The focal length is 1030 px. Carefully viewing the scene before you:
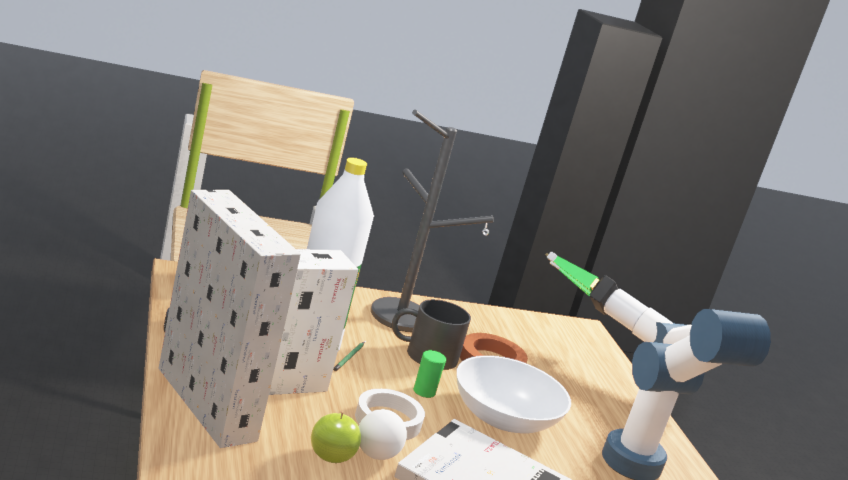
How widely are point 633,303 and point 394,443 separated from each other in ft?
1.97

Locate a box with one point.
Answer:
[227, 315]

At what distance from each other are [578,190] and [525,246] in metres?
0.28

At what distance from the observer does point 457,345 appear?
167.1 cm

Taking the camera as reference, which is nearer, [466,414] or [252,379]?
[252,379]

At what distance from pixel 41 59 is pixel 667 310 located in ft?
11.63

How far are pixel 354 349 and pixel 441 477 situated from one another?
0.35 meters

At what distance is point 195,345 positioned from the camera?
1.37 meters

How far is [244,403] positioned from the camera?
1.32 metres

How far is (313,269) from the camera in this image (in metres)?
1.42

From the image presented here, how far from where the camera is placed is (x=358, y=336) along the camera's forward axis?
1711mm

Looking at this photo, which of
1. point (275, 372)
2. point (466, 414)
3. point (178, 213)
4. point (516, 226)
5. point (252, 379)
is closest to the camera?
point (252, 379)

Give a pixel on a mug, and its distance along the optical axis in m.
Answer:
(435,330), 1.650 m

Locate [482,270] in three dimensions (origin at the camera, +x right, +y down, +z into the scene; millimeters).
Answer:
(242, 126, 4264)

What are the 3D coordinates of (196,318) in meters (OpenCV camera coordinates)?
(-0.301, 0.104, 1.366)

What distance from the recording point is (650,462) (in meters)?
1.50

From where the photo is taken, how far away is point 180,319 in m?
1.40

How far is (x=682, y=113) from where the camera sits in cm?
351.0

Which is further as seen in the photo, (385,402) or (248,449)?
(385,402)
